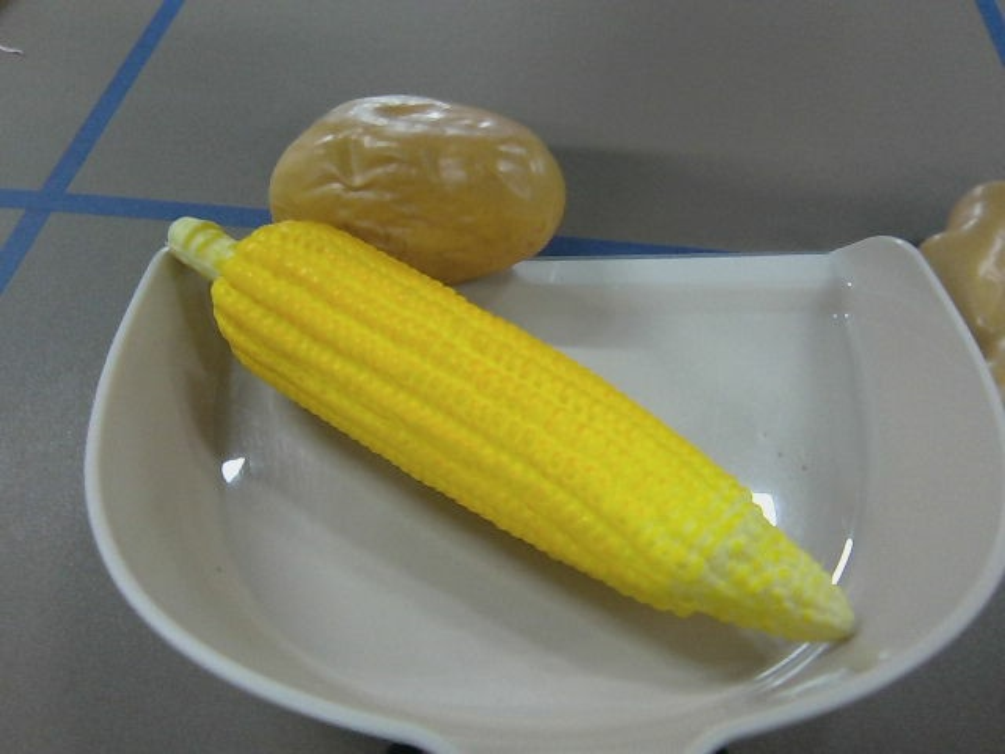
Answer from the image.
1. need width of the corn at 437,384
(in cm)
roughly 4.6 cm
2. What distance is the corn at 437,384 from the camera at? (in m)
roughly 0.184 m
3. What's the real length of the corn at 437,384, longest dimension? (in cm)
roughly 21.6 cm
